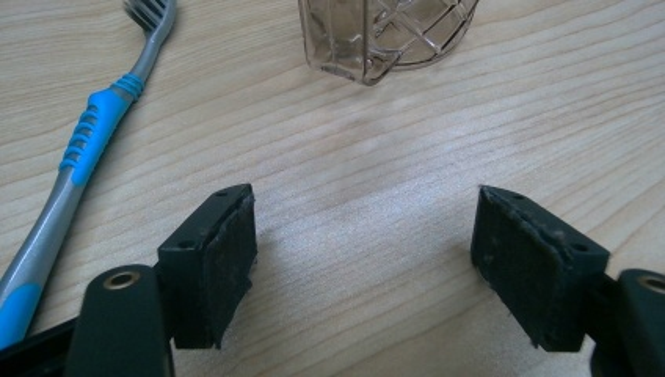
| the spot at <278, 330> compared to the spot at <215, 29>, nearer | spot at <278, 330> |
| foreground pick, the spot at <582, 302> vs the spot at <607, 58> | spot at <582, 302> |
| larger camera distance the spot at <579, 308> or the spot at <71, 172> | spot at <71, 172> |
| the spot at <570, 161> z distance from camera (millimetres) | 123 |
